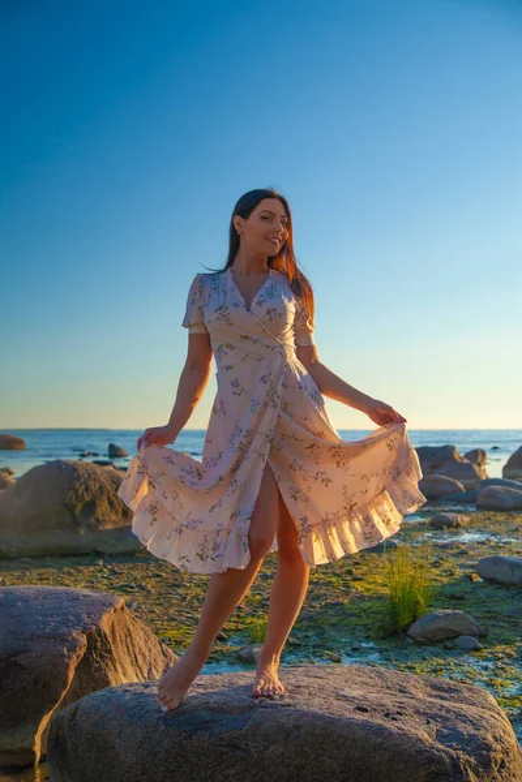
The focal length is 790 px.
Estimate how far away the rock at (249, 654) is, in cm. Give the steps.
Edge pixels: (237, 654), (259, 654)
Real size ~ 14.3 cm
Size in pixels = 259 - 237 = 22 px
Distance = focal length * real size / size in pixels = 790 * 14.3 / 22 = 513.5 cm
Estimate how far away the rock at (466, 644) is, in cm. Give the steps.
Edge pixels: (454, 641), (482, 646)
Real size ~ 18.9 cm
Size in pixels = sqrt((482 - 454)**2 + (646 - 641)**2) = 28 px
Distance = focal length * real size / size in pixels = 790 * 18.9 / 28 = 533.2 cm
